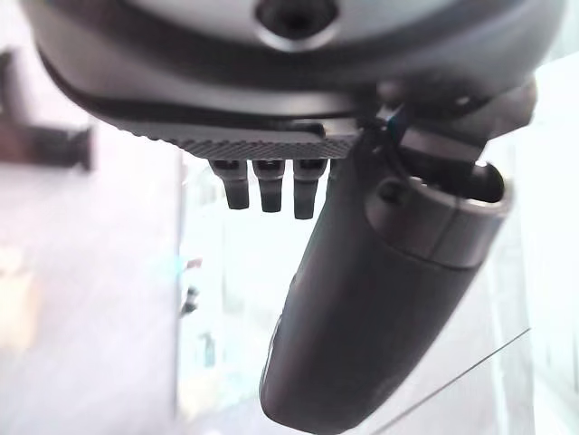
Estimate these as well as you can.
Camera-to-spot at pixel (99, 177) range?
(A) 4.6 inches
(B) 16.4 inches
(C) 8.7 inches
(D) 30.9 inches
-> (B) 16.4 inches
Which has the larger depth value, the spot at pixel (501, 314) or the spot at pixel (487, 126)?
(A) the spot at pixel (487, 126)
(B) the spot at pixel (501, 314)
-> (B) the spot at pixel (501, 314)
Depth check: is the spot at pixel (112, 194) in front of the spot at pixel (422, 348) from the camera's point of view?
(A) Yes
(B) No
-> (B) No
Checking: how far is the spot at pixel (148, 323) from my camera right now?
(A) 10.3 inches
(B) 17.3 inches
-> (B) 17.3 inches
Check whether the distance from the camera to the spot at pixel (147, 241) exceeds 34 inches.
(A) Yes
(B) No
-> (B) No
